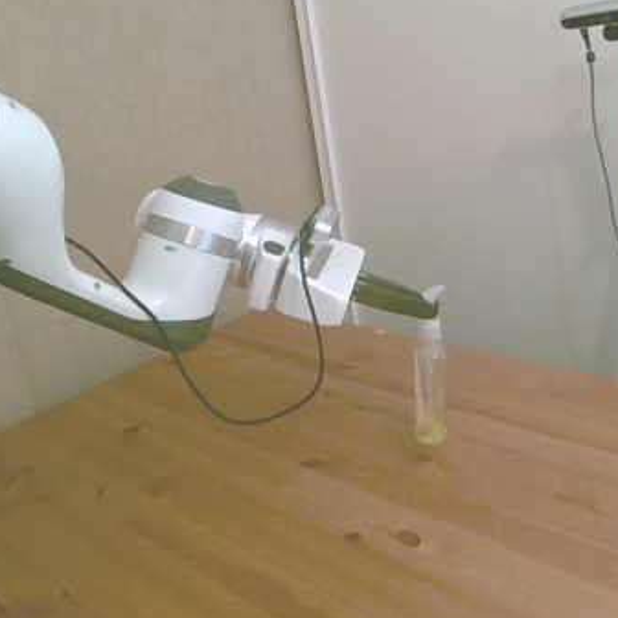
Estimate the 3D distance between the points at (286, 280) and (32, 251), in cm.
25.4
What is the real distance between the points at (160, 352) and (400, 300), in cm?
26.6
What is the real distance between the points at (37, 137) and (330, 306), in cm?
32.1
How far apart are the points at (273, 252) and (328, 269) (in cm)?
7.5
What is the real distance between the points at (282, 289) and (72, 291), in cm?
21.0
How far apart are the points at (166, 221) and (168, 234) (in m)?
0.01
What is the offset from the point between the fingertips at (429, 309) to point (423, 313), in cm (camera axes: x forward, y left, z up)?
-0.8, 0.7, -0.3
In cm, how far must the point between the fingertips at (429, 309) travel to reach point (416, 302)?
2.2
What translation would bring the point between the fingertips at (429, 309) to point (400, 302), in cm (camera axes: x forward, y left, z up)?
-1.4, 3.4, 1.0
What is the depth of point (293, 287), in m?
0.75
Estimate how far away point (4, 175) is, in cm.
53.4
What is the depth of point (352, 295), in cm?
82.1
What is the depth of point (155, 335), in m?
0.70
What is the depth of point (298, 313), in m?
0.76
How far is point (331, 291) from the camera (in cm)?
74.9
